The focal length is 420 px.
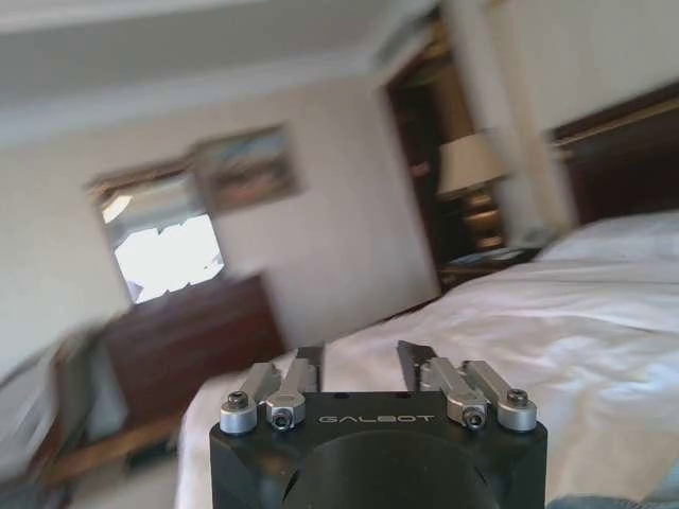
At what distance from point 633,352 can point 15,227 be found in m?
3.610

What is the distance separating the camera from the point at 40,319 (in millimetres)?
2985

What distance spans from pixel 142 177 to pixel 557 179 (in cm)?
285.5

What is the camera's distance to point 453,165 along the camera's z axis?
8.399ft

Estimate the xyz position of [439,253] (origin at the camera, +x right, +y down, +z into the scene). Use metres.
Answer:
(0.908, -0.055, 3.860)

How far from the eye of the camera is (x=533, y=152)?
2451 millimetres

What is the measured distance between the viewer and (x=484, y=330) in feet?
4.251

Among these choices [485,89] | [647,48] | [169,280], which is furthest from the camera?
[169,280]

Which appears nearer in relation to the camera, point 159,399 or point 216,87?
point 159,399

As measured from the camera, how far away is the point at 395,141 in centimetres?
385.8

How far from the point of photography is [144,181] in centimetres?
318.2

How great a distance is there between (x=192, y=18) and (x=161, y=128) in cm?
97.8

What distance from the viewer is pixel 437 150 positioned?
3.697 meters

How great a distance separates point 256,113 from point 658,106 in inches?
108.28

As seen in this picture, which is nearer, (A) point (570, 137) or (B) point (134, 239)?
(A) point (570, 137)

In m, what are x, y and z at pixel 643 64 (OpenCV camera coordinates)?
(1.295, -0.840, 1.777)

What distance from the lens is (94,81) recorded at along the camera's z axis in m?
2.862

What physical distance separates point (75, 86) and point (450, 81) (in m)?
2.590

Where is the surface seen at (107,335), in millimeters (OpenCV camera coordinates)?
(-1514, 492, 2693)

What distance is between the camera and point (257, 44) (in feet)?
10.211

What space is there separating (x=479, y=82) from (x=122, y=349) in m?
2.894

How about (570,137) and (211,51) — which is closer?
(570,137)

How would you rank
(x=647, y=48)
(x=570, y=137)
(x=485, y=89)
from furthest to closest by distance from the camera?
(x=485, y=89), (x=570, y=137), (x=647, y=48)
